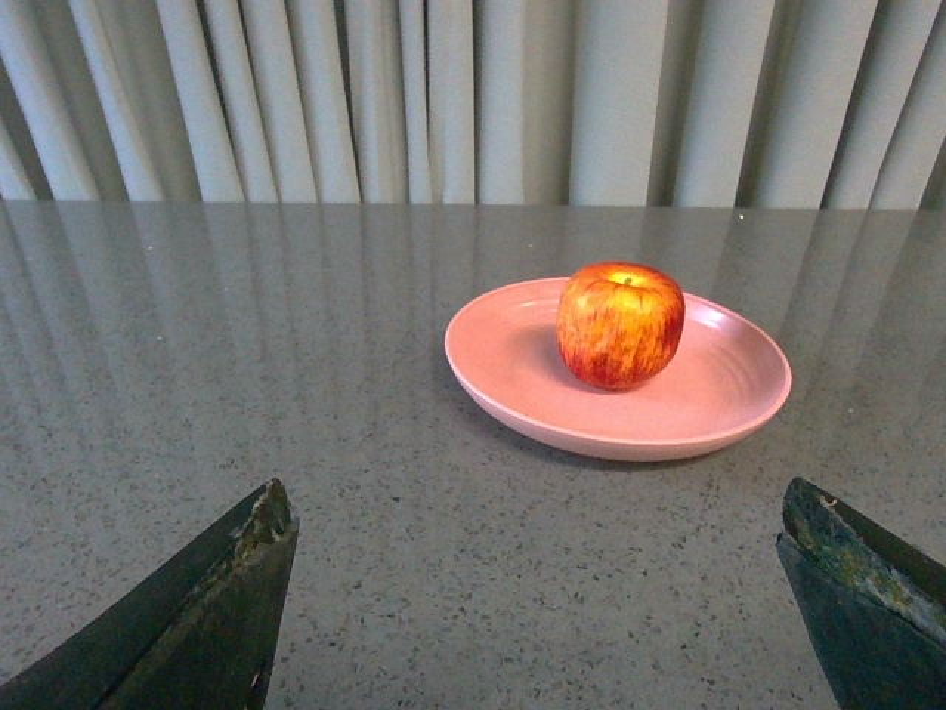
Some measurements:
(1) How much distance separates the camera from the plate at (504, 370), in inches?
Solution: Depth: 14.0 in.
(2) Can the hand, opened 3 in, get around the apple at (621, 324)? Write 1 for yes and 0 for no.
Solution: 1
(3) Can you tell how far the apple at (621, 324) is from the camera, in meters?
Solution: 0.301 m or so.
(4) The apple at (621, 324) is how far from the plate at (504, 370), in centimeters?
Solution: The distance is about 8.2 cm.
